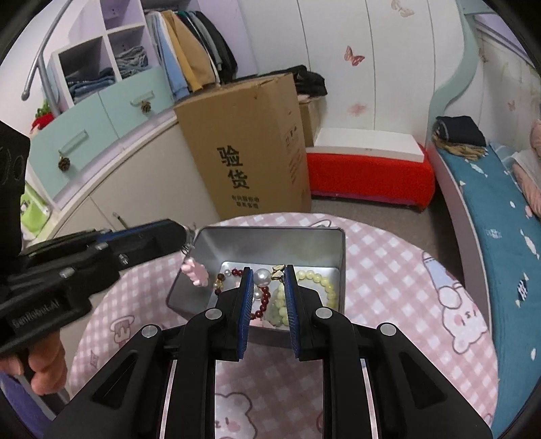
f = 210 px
the tin at [271, 243] vs the pearl earring at [262, 276] closest ... the pearl earring
the round bench at [406, 270] vs the pink charm at [195, 273] closest ... the pink charm
the spot at [290, 288] vs the tall cardboard box at [243, 148] closest ... the spot at [290, 288]
the spot at [208, 118] vs the spot at [323, 150] closest ... the spot at [208, 118]
